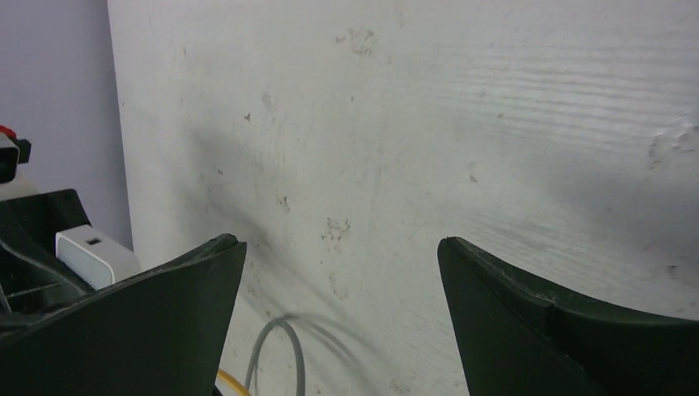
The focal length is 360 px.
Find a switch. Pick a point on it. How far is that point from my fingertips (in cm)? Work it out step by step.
Where the fingertips would meet: pixel (339, 241), depth: about 14.9 cm
Switch: pixel (92, 252), depth: about 27.4 cm
Forward = object depth - fingertip depth = 27.4 - 14.9 = 12.5 cm
Right of the fingertips: about -19.3 cm
Down from the fingertips: about 2.4 cm
Total distance = sqrt(forward^2 + right^2 + down^2) = sqrt(12.5^2 + (-19.3)^2 + 2.4^2) = 23.1 cm
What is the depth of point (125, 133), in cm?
65.8
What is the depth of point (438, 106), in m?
0.208
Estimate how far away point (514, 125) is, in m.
0.180
